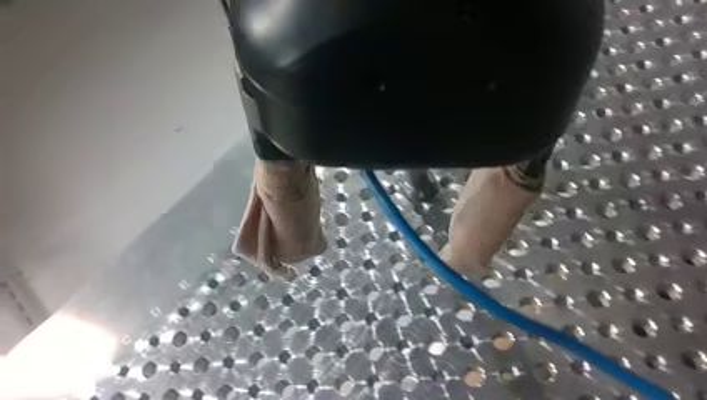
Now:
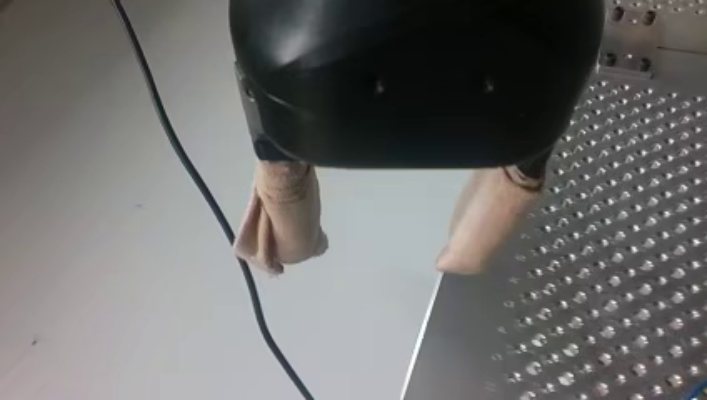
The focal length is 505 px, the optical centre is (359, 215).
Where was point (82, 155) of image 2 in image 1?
out of view
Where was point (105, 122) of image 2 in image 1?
out of view
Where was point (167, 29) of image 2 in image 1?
out of view
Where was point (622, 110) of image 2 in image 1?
out of view
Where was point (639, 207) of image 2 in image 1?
out of view
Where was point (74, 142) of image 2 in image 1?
out of view
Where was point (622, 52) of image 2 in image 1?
out of view
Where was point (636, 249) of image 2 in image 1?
out of view
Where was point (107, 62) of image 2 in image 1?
out of view
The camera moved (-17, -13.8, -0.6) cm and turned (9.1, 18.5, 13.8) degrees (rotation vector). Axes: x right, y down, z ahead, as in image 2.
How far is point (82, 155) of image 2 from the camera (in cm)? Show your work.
Match in image 1: out of view, so can't triangulate
Depth ≈ 146.4 cm
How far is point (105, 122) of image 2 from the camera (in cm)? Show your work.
Match in image 1: out of view, so can't triangulate
Depth ≈ 154.6 cm
